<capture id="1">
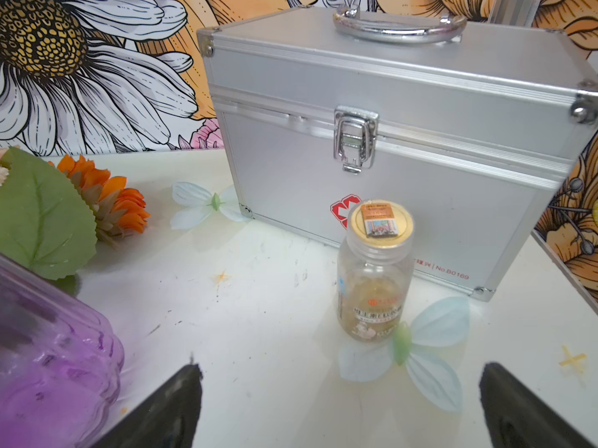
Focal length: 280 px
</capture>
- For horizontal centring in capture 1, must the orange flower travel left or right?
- Right
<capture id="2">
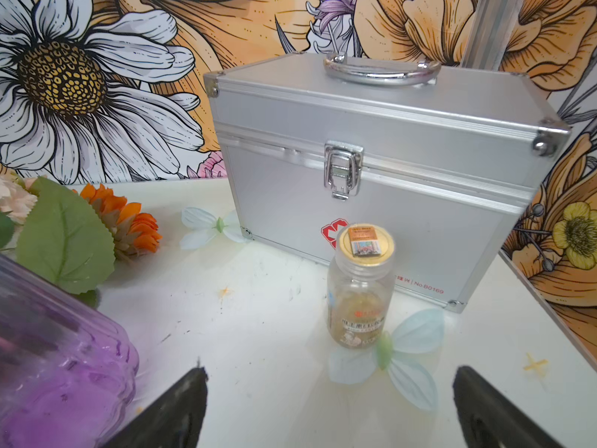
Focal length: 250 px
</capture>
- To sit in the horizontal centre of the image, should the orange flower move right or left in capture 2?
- Right
